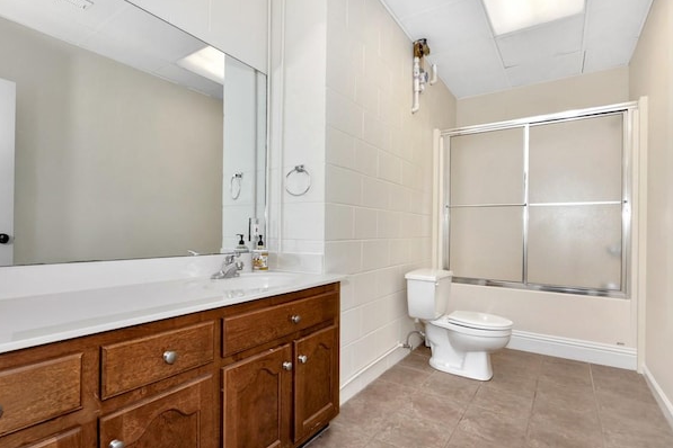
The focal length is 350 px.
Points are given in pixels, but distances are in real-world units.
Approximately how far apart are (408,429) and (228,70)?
207cm

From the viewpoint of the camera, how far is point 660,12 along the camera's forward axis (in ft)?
7.08

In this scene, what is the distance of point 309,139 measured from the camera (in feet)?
6.20

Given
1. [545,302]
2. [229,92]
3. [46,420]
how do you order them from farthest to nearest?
[545,302]
[229,92]
[46,420]

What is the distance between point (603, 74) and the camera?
328 cm

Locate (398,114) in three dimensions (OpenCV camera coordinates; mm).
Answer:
(468, -830, 2639)

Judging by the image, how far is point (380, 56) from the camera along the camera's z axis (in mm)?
2385

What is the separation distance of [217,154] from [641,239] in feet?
9.49

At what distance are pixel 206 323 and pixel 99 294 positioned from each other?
0.47 m

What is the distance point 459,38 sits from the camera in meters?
2.78

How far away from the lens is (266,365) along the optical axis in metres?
1.29

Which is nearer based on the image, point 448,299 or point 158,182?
point 158,182

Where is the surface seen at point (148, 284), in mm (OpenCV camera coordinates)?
(-766, 246, 1399)

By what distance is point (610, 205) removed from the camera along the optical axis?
2.83 m

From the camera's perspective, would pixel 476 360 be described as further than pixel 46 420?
Yes

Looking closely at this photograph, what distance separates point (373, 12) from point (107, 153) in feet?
6.04

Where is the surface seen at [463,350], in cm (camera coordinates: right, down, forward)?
(89, 88, 242)

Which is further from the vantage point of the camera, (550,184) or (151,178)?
(550,184)

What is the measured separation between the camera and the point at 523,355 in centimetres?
285

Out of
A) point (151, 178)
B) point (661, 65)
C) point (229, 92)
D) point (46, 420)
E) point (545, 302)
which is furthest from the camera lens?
point (545, 302)

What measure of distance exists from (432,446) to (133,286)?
150 cm

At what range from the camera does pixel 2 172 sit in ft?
3.60

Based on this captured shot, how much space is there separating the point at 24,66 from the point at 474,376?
2.80 meters
